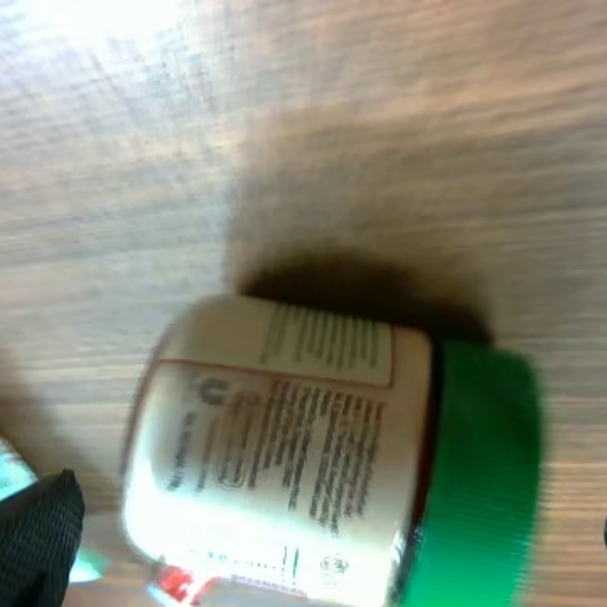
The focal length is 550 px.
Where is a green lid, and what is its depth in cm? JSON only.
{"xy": [474, 542], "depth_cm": 11.0}
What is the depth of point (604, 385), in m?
0.155
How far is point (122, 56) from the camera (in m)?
0.117
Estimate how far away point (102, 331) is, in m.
0.179
